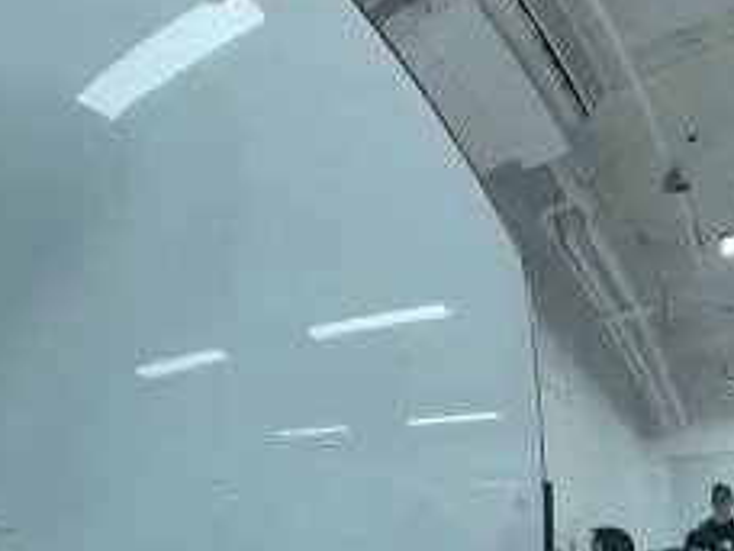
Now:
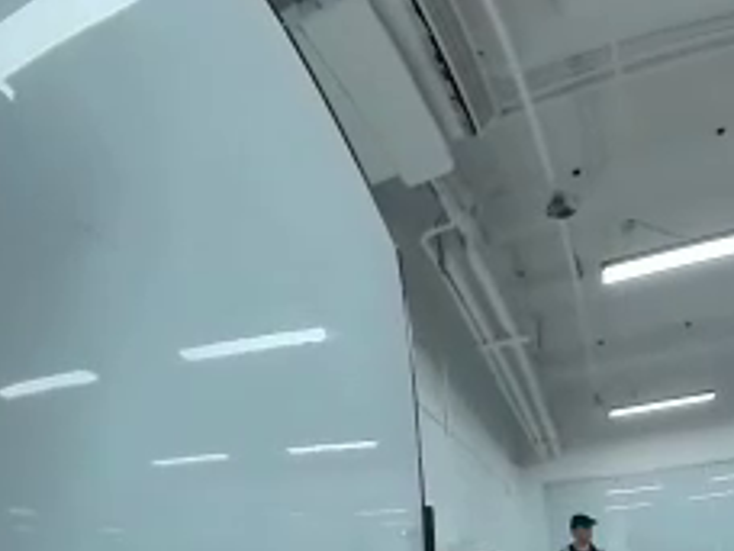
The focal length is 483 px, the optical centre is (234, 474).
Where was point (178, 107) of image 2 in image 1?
[394, 235]
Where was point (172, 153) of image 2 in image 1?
[396, 271]
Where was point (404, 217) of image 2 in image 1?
[521, 198]
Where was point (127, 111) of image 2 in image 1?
[377, 255]
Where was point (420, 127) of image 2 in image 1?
[533, 113]
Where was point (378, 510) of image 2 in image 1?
[499, 482]
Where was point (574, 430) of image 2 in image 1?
[701, 402]
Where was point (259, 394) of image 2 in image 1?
[442, 412]
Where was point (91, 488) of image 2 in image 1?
[386, 472]
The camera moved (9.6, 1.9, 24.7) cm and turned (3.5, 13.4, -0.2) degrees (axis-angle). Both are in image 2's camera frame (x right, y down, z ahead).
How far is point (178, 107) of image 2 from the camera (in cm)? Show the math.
In image 1: (394, 235)
Lens distortion: too large to triangulate
Depth ≈ 28.7 cm
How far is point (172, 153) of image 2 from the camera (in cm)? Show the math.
In image 1: (396, 271)
Lens distortion: too large to triangulate
Depth ≈ 27.7 cm
